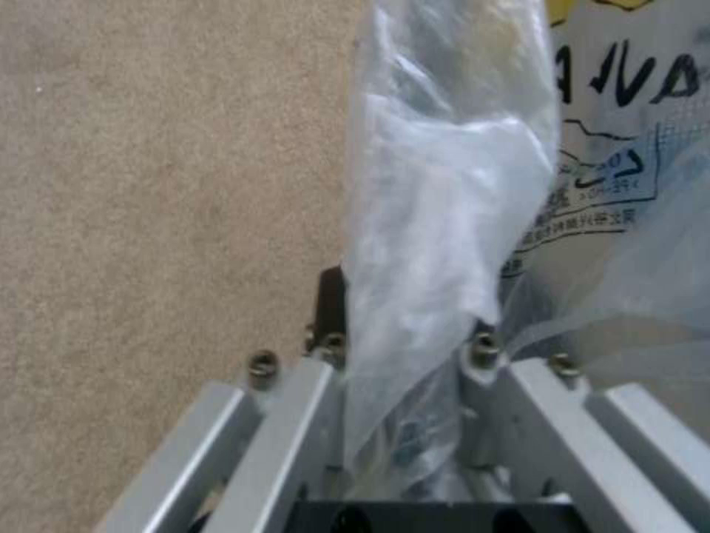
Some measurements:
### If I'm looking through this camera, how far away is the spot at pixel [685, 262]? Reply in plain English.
From the viewpoint of this photo, the spot at pixel [685, 262] is 175 millimeters away.

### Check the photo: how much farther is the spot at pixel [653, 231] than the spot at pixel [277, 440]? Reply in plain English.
Depth-wise, the spot at pixel [653, 231] exceeds the spot at pixel [277, 440] by 112 millimeters.

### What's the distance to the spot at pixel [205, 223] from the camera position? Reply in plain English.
In camera coordinates, the spot at pixel [205, 223] has a depth of 348 millimeters.

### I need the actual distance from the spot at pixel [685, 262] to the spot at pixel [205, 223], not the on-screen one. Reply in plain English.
In the real scene, the spot at pixel [685, 262] and the spot at pixel [205, 223] are separated by 353 millimeters, point to point.

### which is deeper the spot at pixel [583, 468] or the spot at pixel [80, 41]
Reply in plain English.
Of the spot at pixel [583, 468] and the spot at pixel [80, 41], the one with the larger depth is the spot at pixel [80, 41].

